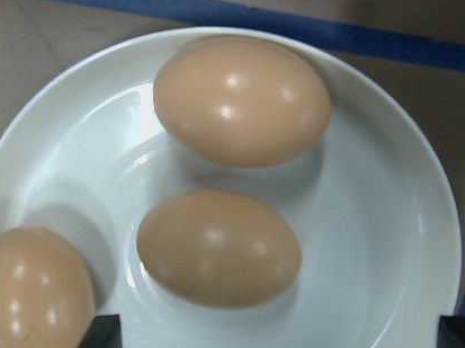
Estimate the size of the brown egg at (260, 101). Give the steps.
Physical size ≈ 5.9 cm
Opposite edges: (154, 101), (330, 101)
Size in pixels = 330 − 154 = 176 px
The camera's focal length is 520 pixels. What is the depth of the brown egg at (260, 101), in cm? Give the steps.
Depth = focal length × physical size ÷ size in pixels = 520 × 5.9 ÷ 176 = 17.4 cm
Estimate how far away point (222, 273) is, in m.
0.171
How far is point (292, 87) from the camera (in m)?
0.166
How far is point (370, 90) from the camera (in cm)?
18.0
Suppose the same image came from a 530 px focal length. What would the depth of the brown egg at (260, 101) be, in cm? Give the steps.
Depth = focal length × physical size ÷ size in pixels = 530 × 5.9 ÷ 176 = 17.8 cm
